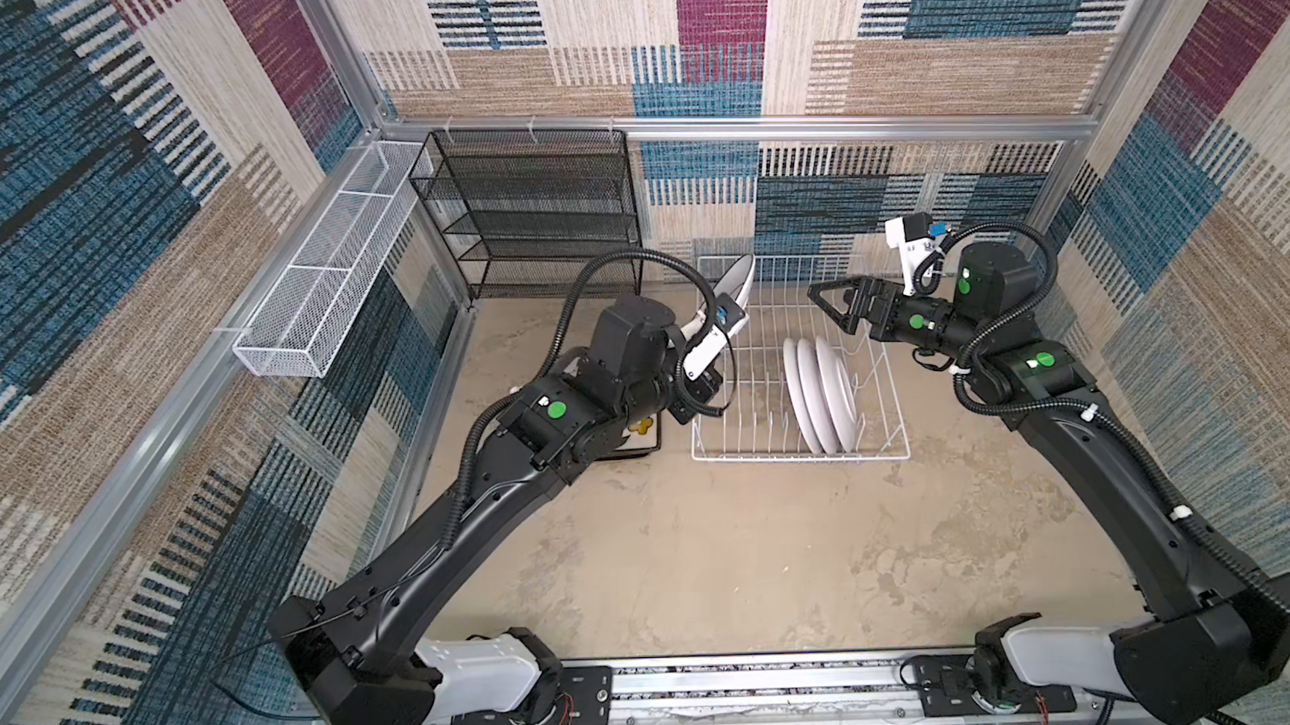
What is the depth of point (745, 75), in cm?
91.1
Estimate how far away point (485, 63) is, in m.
0.884
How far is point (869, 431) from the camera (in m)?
1.007
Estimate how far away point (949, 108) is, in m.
0.963
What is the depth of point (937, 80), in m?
0.923
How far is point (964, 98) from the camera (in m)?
0.949
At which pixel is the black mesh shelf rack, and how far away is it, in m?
(526, 213), 1.117 m
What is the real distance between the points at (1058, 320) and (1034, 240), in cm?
63.9
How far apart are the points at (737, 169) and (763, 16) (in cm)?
27.3
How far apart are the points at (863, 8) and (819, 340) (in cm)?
49.7
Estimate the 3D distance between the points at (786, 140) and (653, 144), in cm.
24.0
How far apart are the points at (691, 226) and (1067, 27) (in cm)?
69.8
